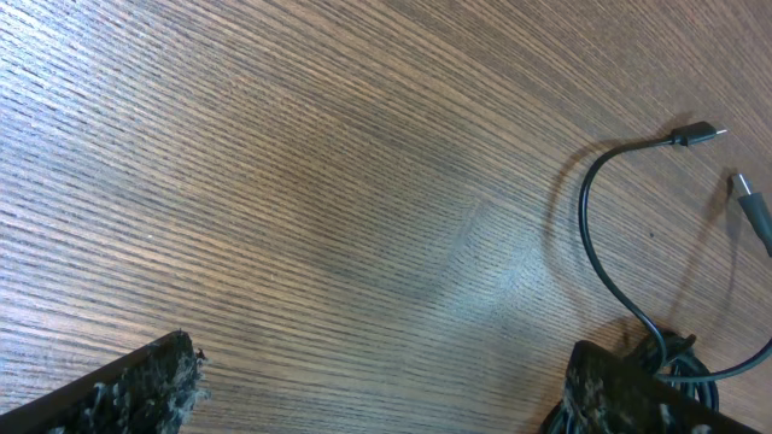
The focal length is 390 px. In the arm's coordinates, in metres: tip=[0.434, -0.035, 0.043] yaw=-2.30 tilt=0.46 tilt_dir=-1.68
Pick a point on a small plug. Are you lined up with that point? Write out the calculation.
Small plug: pixel (752, 199)
Spot straight below the gripper: (328, 281)
Gap right in the picture ≈ 0.242 m
Gap up in the picture ≈ 0.020 m
Picture right, in the arm's axes = (cos(yaw), sin(yaw)) = (cos(-2.30), sin(-2.30)) = (-0.666, -0.746)
Picture up, in the arm's axes = (-sin(yaw), cos(yaw)) = (0.746, -0.666)
Move = gap right * picture right + gap up * picture up = 0.242 * (-0.666, -0.746) + 0.020 * (0.746, -0.666) = (-0.146, -0.194) m
Goal = tip + move = (0.434, -0.035) + (-0.146, -0.194) = (0.288, -0.229) m
Distance to move = sqrt((-0.146)^2 + (-0.194)^2) = 0.243 m
Lined up (within 0.02 m)? 0.243 >= 0.02, so no
